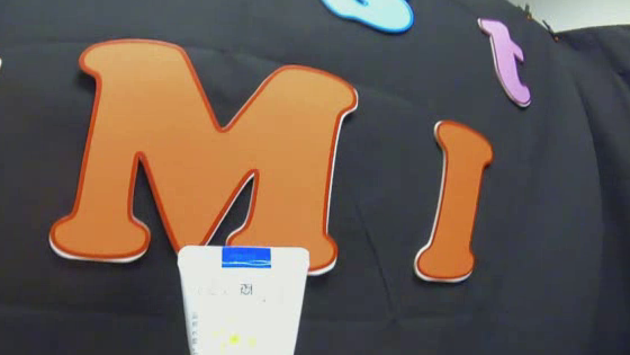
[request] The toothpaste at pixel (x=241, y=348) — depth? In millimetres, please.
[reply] 124
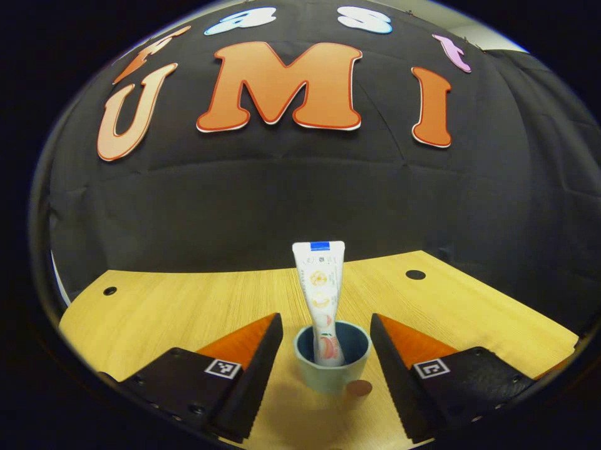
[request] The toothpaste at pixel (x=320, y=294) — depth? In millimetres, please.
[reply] 186
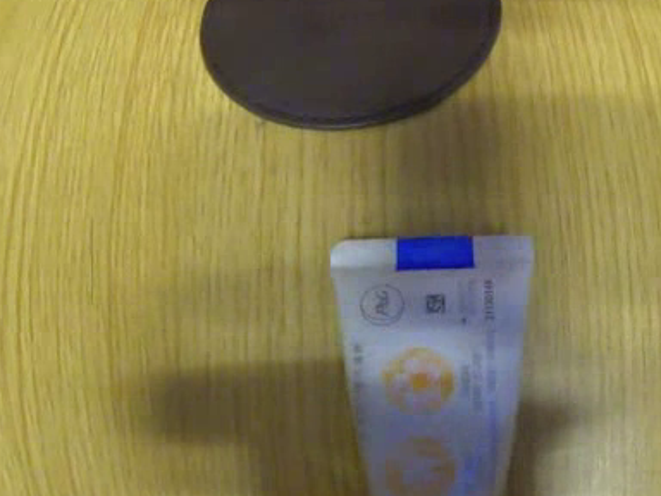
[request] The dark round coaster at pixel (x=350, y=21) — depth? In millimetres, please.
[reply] 155
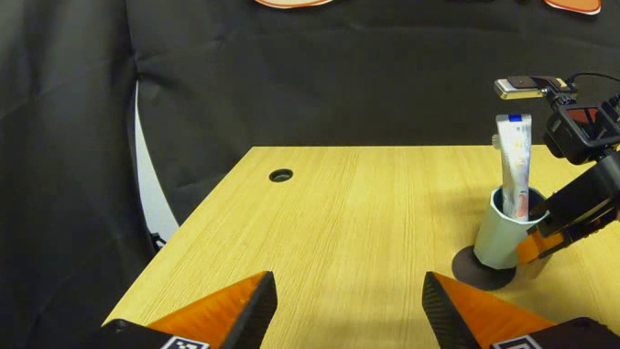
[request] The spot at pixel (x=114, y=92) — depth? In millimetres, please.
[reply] 641
